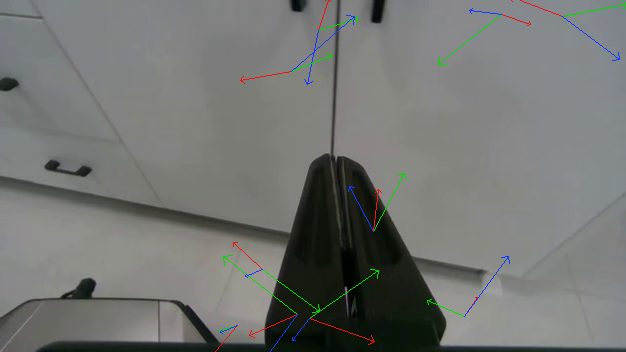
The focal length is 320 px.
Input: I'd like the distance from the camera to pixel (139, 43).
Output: ~408 millimetres
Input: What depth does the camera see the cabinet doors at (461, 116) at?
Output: ~392 millimetres
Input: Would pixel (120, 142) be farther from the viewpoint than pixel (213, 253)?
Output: No
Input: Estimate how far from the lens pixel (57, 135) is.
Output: ~602 millimetres
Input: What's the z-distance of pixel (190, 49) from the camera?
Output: ~400 millimetres
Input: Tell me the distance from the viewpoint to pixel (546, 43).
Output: ~309 millimetres
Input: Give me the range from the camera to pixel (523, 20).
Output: ~299 millimetres
